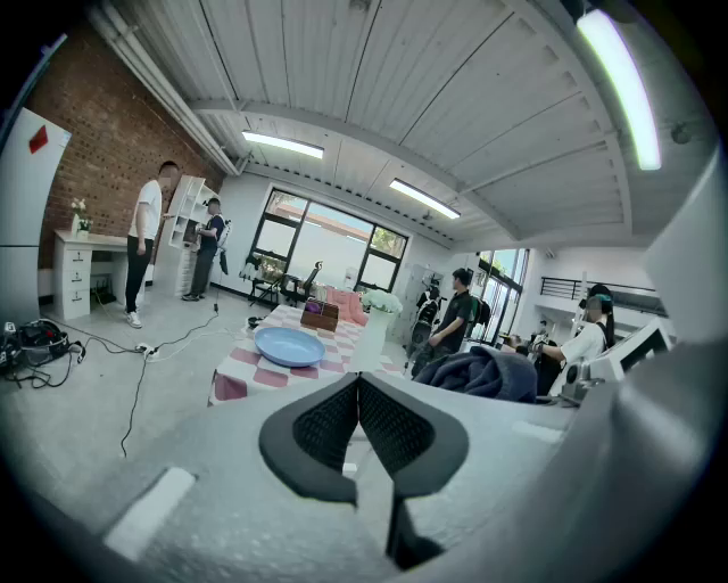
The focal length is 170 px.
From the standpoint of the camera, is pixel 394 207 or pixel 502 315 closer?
pixel 394 207

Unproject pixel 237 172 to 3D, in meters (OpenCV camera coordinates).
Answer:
(-2.537, -2.402, 2.712)

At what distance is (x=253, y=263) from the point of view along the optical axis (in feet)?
11.06

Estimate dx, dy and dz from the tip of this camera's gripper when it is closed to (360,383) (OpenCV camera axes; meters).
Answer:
(-0.008, 0.005, -0.012)

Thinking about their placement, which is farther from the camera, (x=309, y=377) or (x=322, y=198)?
(x=322, y=198)

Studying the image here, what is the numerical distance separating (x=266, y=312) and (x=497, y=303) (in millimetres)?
6378

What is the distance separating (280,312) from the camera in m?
0.91

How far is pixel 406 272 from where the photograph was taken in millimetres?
3840

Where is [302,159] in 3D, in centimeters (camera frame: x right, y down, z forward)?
(-106.7, -237.5, 266.2)

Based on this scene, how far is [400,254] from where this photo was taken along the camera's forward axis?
14.033 ft

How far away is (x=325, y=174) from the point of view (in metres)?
3.04

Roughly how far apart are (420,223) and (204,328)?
15.182 ft

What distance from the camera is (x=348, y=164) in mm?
2562

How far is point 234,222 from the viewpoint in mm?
3085

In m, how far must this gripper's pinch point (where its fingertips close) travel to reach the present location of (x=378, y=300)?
0.39

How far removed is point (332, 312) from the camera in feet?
3.14

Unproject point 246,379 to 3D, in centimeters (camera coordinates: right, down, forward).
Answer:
(-26.6, 21.5, 33.2)

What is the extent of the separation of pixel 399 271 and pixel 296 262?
8.036 ft

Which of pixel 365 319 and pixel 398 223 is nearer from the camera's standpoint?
pixel 365 319

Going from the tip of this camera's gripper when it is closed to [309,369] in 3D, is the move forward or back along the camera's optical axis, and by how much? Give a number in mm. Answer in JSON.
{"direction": "forward", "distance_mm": 370}

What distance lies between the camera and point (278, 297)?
325.0 centimetres

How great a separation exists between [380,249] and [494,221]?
2.52 meters

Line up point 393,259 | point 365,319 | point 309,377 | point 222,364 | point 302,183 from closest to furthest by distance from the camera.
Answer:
point 222,364, point 309,377, point 365,319, point 302,183, point 393,259

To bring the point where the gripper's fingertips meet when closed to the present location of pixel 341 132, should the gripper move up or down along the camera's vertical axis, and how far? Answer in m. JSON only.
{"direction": "up", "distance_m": 1.872}

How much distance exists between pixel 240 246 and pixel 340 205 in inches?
92.91

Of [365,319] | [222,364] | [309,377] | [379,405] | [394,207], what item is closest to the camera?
[379,405]

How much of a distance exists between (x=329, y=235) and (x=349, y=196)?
985 mm
